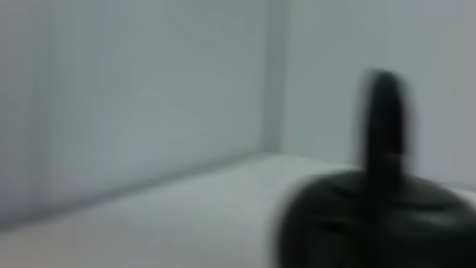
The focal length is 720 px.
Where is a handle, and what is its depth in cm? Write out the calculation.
Pixel: (384, 119)
Edge pixels: (382, 190), (387, 72)
Size in pixels = sqrt((387 - 382)^2 + (190 - 72)^2) = 118 px
Real size ≈ 6.8 cm
Distance from the camera = focal length * real size / size in pixels = 720 * 6.8 / 118 = 41.5 cm
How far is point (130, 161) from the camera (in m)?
0.707
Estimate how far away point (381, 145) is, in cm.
39.2
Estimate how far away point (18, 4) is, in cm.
57.2
